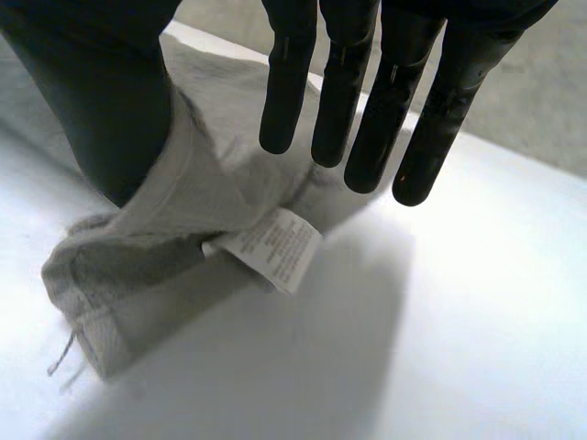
the point at <585, 178> depth (from camera): 55.9cm
farther from camera (the point at <181, 24> vs the point at <528, 53>): the point at <181, 24>
3D dist the point at <528, 53> to the point at <585, 178>: 21.5cm
depth of the point at <251, 58>: 60.9cm
the point at <567, 172> camera range: 56.3cm
